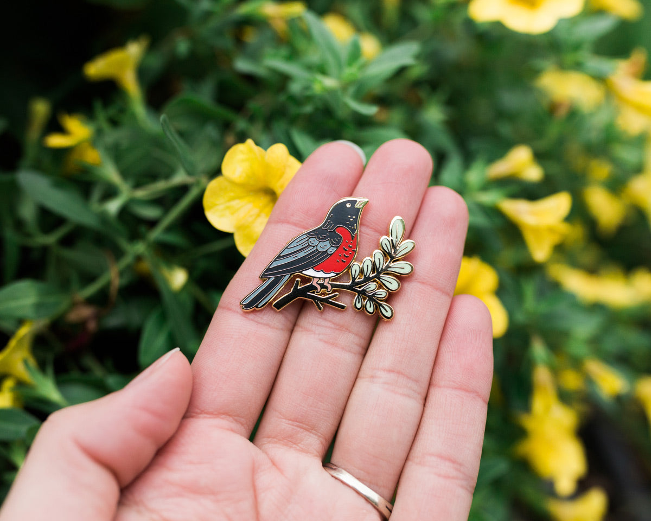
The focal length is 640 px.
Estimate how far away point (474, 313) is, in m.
0.145
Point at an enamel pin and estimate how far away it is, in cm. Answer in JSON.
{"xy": [334, 262], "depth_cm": 14.8}
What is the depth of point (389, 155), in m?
0.150
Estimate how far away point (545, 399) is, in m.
0.188
